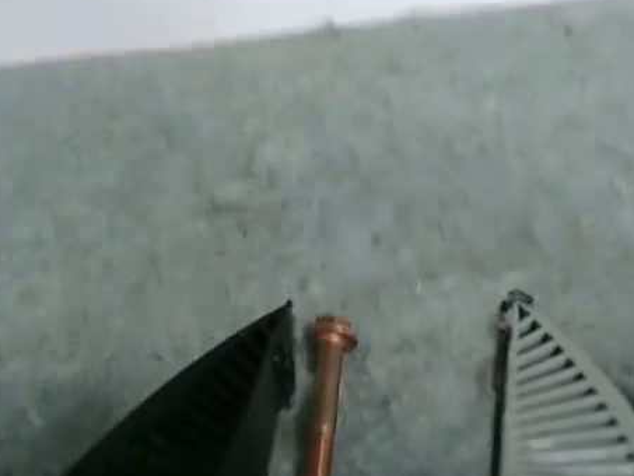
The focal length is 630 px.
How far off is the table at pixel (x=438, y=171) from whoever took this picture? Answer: About 0.314 meters.
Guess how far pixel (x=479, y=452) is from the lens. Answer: About 0.215 meters.
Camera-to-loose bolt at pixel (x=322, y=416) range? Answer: About 0.221 meters.
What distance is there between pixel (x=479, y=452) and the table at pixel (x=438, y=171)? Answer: About 0.145 meters.
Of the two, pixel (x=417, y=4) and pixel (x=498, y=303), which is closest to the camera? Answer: Pixel (x=498, y=303).
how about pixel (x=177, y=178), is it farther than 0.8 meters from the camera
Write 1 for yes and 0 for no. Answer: 0
